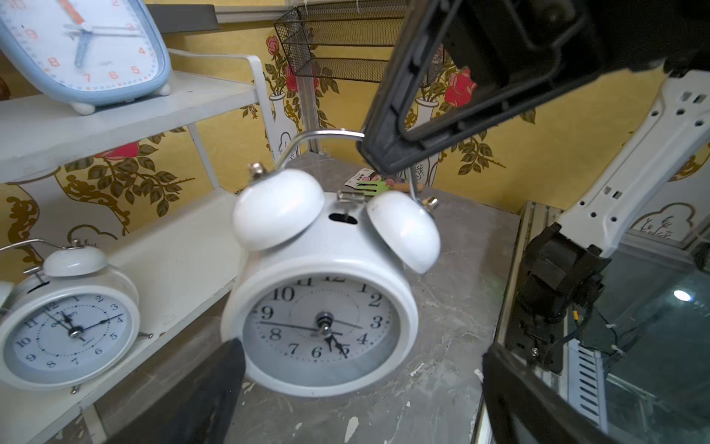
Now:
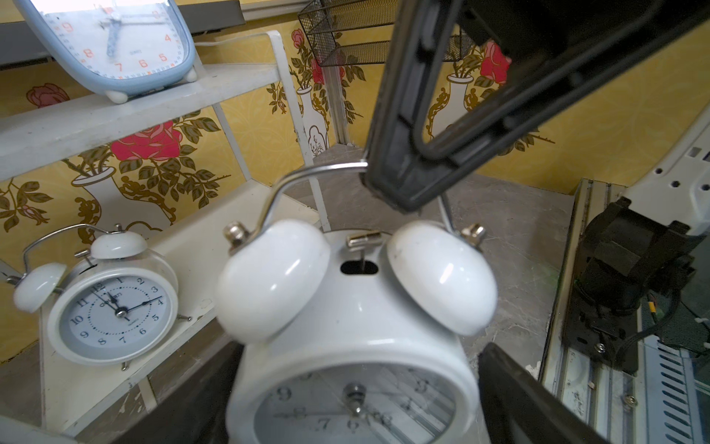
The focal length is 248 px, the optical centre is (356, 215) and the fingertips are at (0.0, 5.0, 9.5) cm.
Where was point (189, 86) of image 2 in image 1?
[163, 101]
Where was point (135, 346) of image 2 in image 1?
[89, 367]
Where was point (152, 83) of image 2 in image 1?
[123, 96]
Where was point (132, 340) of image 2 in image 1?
[86, 361]
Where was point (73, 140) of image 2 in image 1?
[37, 157]
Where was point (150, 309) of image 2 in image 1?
[108, 328]
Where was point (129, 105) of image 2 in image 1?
[97, 118]
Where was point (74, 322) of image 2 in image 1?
[20, 344]
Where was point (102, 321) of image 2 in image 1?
[53, 342]
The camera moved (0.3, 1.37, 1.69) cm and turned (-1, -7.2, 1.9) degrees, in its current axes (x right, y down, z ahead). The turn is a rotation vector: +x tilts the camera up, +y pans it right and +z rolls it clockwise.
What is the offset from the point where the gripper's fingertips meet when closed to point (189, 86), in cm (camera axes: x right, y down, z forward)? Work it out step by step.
Match in image 1: (163, 101)
Lens distortion: small
Without the rotation = (163, 101) rotated by (1, 7.2, -1.9) degrees = (204, 111)
Disparity in y = 111 - 86 = 25 px
Pixels from centre = 111 - 215 = -104 px
Depth = (focal length × move down - pixels from centre × move ahead) / disparity = (248 × 1.37 - (-104) × 1.69) / 25 = (339.76 - (-175.76)) / 25 = 515.52 / 25 = 20.6 cm
Right of the camera ≈ -14.0 cm
Down from the camera ≈ -10.0 cm
From the fingertips = (right, down, depth) - fingertips = (-14.0, -10.0, 20.6) - (0.0, 5.0, 9.5) = (-14.0, -15.0, 11.1) cm
Between the fingers? no
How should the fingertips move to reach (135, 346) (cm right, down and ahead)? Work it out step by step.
Match in image 1: (89, 367)
Lens distortion: small
Without the rotation = (89, 367) rotated by (1, 7.2, -1.9) degrees = (155, 352)
Disparity in x = 155 - 135 = 20 px
Pixels from centre = 155 - 356 = -201 px
Depth = (focal length × move right - pixels from centre × move ahead) / disparity = (248 × 0.3 - (-201) × 1.69) / 20 = (74.4 - (-339.69)) / 20 = 414.09 / 20 = 20.7 cm
Right of the camera ≈ -18.5 cm
Down from the camera ≈ 10.3 cm
From the fingertips = (right, down, depth) - fingertips = (-18.5, 10.3, 20.7) - (0.0, 5.0, 9.5) = (-18.5, 5.3, 11.2) cm
Between the fingers? no
